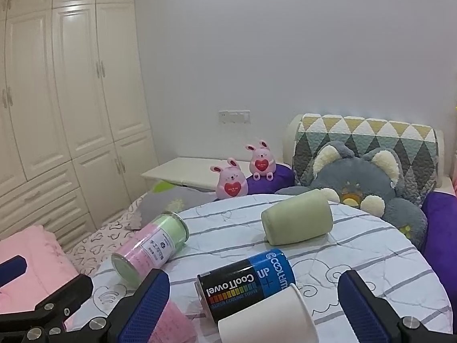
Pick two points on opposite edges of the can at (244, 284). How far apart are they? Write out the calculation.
Real span: about 11.2 cm
Edges: (200, 301), (291, 268)
Apparent span = sqrt((291 - 200)^2 + (301 - 268)^2) = 97 px
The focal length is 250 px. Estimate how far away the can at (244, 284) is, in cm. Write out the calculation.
Depth = focal length * real span / apparent span = 250 * 11.2 / 97 = 28.9 cm
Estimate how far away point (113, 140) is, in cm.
174.3
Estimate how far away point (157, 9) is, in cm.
138.3
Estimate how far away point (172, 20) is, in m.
1.373
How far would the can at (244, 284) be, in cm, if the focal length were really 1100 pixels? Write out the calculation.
Depth = focal length * real span / apparent span = 1100 * 11.2 / 97 = 127.0 cm
